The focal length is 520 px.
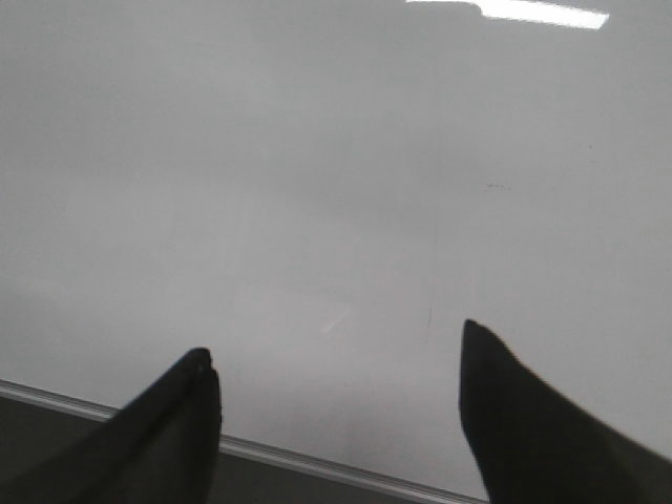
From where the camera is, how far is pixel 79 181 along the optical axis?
0.352m

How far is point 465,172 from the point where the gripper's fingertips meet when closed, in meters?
0.214

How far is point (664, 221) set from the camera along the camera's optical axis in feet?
0.971

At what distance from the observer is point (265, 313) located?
368 millimetres

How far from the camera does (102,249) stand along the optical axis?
0.371m

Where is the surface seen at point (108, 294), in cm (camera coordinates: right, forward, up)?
(-16.6, 38.6, -4.0)

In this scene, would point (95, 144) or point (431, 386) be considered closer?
point (95, 144)

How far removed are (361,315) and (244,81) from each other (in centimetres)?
16.9

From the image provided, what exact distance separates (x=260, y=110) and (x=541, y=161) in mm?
166

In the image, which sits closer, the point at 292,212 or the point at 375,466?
the point at 292,212

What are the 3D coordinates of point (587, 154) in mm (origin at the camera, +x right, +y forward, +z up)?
(141, 289, 47)

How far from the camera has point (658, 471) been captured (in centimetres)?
6.5

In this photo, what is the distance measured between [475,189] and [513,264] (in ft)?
0.178

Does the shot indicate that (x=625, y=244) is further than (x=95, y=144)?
No

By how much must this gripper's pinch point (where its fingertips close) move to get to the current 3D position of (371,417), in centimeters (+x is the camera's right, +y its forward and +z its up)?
(2.6, 27.0, -10.0)

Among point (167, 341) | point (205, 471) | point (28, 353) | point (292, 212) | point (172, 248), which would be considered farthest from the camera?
point (28, 353)

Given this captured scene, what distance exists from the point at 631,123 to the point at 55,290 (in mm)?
399

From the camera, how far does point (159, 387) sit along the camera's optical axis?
0.093 m

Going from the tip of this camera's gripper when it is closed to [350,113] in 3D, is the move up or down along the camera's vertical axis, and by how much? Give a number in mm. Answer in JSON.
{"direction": "up", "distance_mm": 106}

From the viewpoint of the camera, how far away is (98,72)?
32.0 centimetres

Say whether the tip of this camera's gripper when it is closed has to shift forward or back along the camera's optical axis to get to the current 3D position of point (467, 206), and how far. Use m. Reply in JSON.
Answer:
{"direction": "forward", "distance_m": 0.195}

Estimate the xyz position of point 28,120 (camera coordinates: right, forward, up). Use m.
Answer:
(-0.199, 0.341, 0.078)

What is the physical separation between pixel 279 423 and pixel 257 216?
17.3 cm

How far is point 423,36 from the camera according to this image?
0.281 meters

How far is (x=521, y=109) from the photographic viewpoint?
0.286m

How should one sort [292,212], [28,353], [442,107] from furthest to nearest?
1. [28,353]
2. [292,212]
3. [442,107]

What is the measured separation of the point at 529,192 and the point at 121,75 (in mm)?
255
